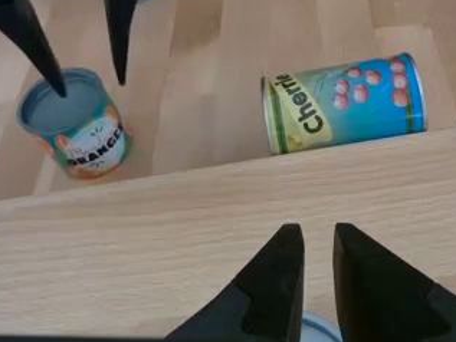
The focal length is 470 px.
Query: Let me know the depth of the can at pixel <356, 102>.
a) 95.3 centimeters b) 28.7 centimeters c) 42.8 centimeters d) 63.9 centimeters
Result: b
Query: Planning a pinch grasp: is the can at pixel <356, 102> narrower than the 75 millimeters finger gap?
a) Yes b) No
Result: a
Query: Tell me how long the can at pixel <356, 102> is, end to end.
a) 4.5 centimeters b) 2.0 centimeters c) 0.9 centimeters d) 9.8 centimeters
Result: d
